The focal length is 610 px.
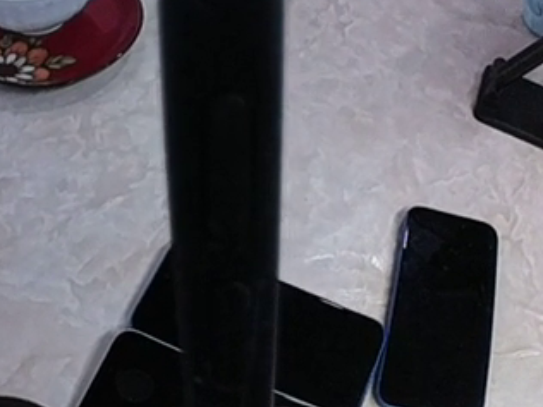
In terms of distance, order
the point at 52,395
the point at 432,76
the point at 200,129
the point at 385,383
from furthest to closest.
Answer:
the point at 432,76 > the point at 385,383 > the point at 52,395 > the point at 200,129

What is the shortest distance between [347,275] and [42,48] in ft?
0.991

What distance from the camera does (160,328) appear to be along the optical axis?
35.2cm

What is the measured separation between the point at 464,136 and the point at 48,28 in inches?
13.78

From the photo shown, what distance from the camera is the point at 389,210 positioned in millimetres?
431

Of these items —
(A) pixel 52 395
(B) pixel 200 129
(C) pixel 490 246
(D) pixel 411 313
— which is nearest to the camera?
(B) pixel 200 129

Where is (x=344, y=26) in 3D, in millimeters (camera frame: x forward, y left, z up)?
(536, -68, 160)

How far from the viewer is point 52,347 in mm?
344

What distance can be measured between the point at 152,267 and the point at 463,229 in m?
0.215

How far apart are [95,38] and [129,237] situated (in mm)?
188

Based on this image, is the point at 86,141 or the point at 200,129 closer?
the point at 200,129

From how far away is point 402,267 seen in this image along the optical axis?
1.302ft

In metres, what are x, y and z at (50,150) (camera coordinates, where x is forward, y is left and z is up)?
(0.421, 0.160, 0.037)

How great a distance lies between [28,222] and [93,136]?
84 mm

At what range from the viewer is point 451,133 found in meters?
0.480

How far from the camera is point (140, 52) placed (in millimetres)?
486

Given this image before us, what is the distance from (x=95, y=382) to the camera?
328 millimetres

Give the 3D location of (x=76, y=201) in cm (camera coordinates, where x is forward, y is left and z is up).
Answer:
(40.1, 13.3, 0.0)

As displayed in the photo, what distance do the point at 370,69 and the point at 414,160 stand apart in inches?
3.88

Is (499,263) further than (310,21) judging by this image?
No

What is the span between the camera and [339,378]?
1.147 ft

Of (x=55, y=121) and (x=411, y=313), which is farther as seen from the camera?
(x=55, y=121)

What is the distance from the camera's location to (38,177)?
1.336 ft
